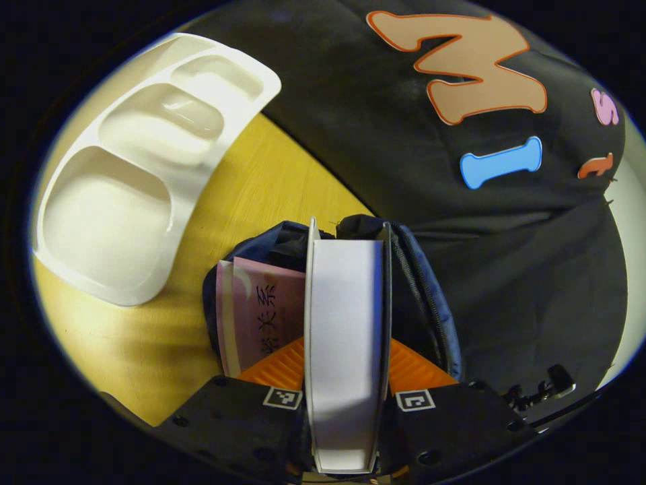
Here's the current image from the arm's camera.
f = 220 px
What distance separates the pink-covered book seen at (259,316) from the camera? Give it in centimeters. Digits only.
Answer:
18.1
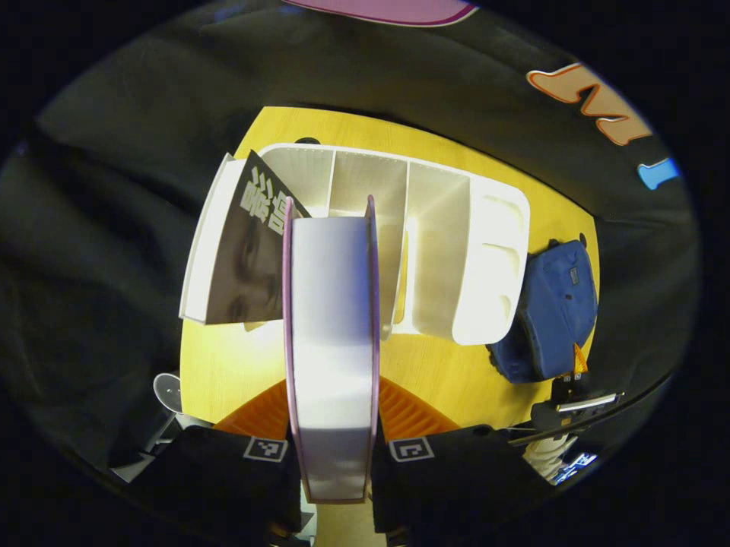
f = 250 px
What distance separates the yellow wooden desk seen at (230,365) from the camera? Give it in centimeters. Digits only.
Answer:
33.7
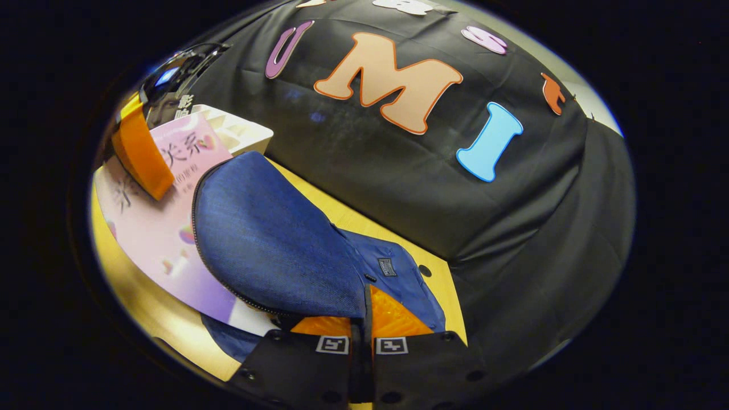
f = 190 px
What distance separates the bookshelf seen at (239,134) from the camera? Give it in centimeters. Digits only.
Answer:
27.6
